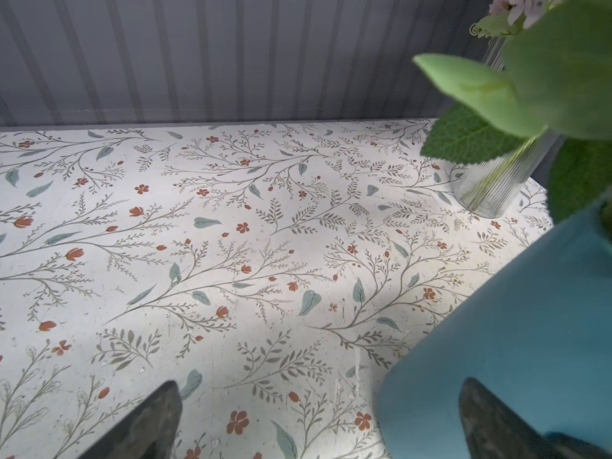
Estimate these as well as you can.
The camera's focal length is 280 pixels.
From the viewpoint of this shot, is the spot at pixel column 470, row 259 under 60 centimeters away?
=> yep
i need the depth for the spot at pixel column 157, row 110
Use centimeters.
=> 50.2 centimeters
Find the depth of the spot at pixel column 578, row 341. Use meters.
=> 0.096 meters
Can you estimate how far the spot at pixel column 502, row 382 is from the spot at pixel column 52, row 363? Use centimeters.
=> 31.7 centimeters
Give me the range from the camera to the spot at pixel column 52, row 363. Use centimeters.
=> 23.4 centimeters
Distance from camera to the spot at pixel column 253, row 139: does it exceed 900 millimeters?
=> nope
